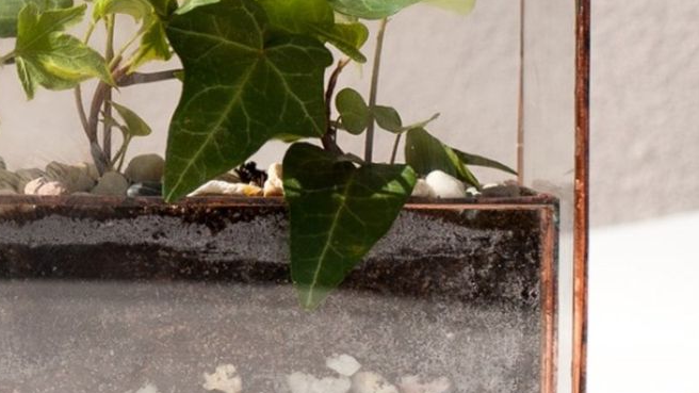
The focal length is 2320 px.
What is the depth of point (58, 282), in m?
0.540
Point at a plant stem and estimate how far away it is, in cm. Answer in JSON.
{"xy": [373, 92], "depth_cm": 56.4}
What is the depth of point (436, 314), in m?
0.544
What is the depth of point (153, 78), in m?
0.558
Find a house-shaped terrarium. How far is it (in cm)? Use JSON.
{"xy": [51, 92], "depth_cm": 55.5}
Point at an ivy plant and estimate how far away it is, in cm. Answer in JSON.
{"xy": [27, 32], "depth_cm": 54.5}
